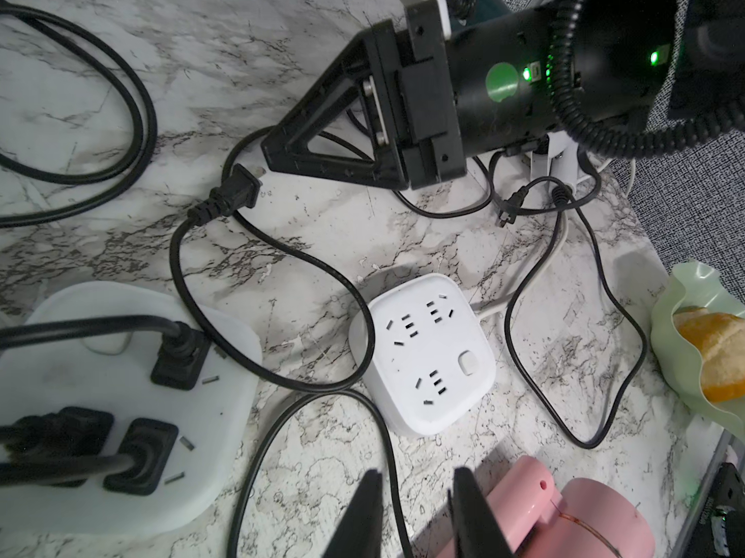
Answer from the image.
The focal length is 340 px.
Which of the white socket block near (430, 374) or the black plug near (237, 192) survives longer if the picture is cropped downward from its top?
=> The white socket block.
From the camera's view, to sweep the black plug away from the gripper, do you sweep to the left?
=> Yes.
Which side of the white socket block near (430, 374), left or right from the camera's view, can a gripper come in from sideways with no risk of bumping the black plug?
=> Right.
If a robot mixed up left and right and fetched what it thought was the left one of the pink blow dryer and the white socket block near (430, 374) in this image, which would it bring, the pink blow dryer or the white socket block near (430, 374)?
=> The pink blow dryer.
In OpenGL-style texture coordinates with v = 0 at the bottom of the image, which has the greater v, the pink blow dryer or the white socket block near (430, 374)?
=> The white socket block.
A card covers exactly one half of the image, right or left. Which half must it be if the pink blow dryer is hidden?
=> Right.
